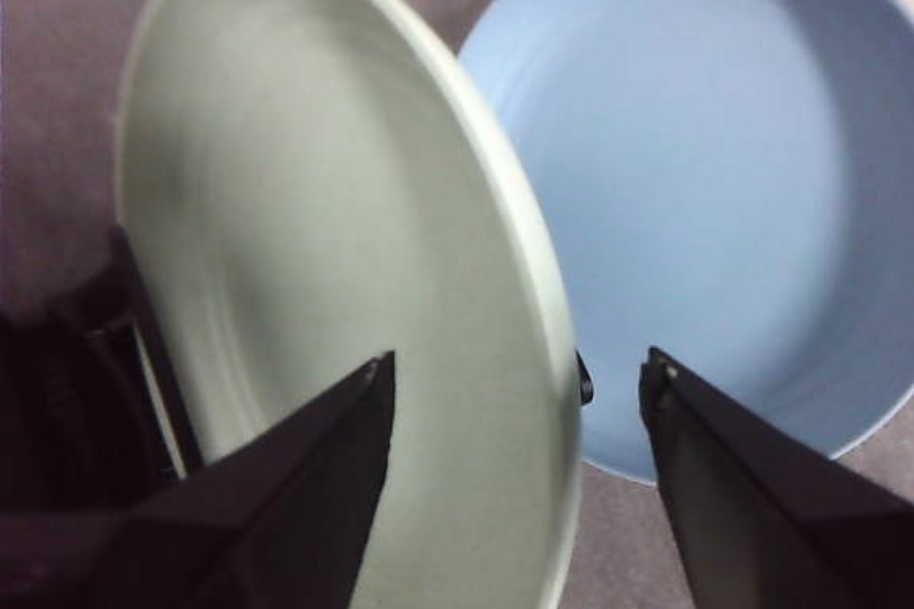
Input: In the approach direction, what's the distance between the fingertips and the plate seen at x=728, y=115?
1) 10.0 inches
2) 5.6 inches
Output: 2
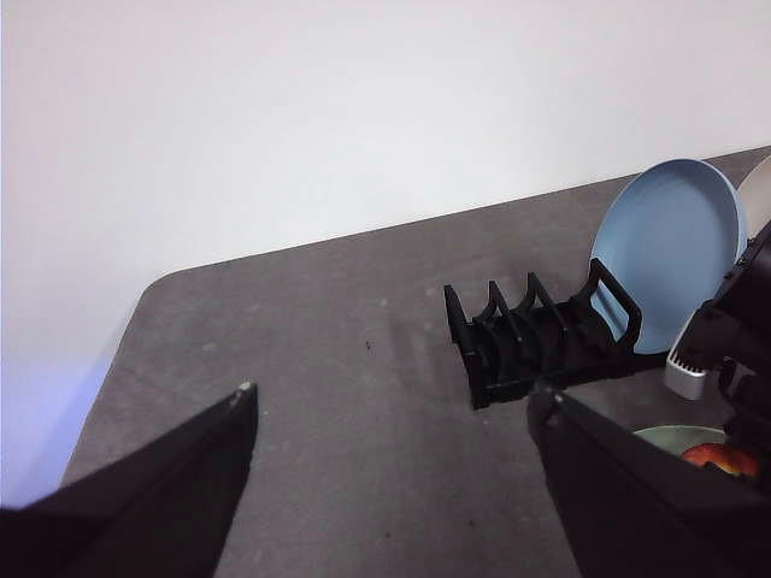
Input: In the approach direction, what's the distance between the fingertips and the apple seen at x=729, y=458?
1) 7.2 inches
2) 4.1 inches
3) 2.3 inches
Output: 1
